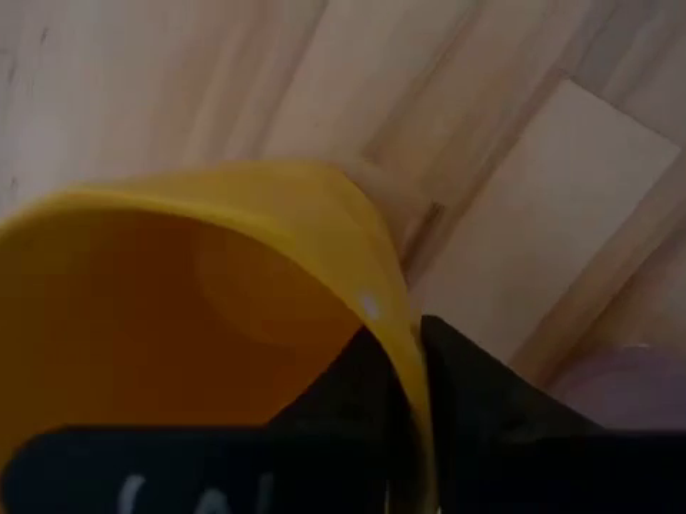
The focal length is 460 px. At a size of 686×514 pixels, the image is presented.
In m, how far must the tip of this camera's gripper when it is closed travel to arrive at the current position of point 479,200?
0.06

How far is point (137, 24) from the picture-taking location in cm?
14.5

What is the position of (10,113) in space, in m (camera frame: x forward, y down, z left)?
(0.164, -0.049, 0.114)

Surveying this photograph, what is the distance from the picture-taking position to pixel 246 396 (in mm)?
147

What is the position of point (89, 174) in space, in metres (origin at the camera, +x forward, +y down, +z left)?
(0.166, -0.029, 0.089)

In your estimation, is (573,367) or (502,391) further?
(573,367)

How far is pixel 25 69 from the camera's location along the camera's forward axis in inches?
6.21

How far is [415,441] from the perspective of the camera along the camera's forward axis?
0.07 m

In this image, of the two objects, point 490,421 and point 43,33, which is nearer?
point 490,421

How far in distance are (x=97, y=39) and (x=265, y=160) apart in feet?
0.21

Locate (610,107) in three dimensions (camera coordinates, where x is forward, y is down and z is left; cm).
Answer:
(12.5, -4.2, -7.5)

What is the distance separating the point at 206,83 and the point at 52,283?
0.08 metres

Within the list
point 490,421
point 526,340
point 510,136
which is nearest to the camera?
point 490,421

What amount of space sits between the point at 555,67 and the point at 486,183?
3.6 cm

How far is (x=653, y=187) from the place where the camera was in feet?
0.42

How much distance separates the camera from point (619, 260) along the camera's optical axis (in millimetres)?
138

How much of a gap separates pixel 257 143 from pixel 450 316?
0.280 ft

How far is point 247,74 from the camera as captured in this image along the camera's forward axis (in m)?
0.14

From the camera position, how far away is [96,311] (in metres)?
0.12

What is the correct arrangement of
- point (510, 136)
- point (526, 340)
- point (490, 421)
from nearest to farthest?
1. point (490, 421)
2. point (510, 136)
3. point (526, 340)

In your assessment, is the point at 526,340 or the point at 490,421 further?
the point at 526,340

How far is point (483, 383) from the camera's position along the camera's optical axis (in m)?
0.07

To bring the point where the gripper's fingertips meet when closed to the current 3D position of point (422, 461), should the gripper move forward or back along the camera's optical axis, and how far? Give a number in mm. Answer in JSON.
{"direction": "back", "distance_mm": 33}

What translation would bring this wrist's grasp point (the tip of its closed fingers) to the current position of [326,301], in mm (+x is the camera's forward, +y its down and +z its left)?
(48, -5, 21)

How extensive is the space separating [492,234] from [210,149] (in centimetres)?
9.5

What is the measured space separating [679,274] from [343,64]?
0.394 feet

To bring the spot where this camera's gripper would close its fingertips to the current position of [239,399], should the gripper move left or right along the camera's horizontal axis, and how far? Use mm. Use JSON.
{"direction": "left", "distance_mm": 48}
